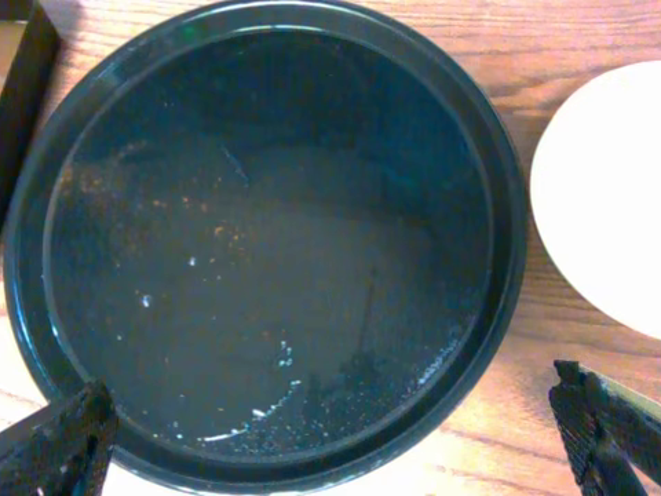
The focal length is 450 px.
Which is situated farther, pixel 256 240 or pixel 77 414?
pixel 256 240

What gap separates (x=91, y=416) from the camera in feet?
0.284

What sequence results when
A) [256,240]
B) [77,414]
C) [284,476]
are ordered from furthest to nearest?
1. [256,240]
2. [284,476]
3. [77,414]

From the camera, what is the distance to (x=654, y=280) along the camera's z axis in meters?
0.293

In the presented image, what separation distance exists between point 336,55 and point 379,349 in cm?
22.9

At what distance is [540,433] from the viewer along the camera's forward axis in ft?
0.899

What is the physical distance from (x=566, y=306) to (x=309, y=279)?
6.74 inches

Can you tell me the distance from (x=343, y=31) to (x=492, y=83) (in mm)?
124

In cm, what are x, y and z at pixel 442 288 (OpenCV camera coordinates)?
(7.5, 2.7, 30.1)

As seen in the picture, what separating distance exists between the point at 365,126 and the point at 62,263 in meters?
0.246

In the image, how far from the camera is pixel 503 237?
300 mm

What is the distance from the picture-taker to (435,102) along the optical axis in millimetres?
338

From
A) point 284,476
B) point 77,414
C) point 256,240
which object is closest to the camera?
point 77,414

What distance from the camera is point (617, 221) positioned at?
30.7 centimetres

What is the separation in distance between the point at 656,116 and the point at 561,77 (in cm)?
7.1

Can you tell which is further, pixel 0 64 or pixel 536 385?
pixel 0 64

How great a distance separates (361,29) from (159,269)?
0.788 ft

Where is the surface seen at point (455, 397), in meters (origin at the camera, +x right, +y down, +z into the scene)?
(0.074, 0.089, 0.267)

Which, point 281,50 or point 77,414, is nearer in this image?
point 77,414

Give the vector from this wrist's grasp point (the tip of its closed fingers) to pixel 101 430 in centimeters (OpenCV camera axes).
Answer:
(-4.5, 0.3, -0.5)

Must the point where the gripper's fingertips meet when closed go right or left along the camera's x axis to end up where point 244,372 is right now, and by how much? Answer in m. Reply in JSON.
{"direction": "left", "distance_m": 0.055}

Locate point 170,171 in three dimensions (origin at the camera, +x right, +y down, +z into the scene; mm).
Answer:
(-123, -58, 338)

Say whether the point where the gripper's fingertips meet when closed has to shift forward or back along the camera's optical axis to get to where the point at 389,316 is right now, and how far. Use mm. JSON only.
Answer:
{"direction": "forward", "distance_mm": 204}

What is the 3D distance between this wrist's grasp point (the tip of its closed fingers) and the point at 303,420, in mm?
203

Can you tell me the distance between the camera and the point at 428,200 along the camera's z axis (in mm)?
319

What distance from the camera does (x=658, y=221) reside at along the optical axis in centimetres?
30.5

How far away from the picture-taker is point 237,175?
33.4 centimetres
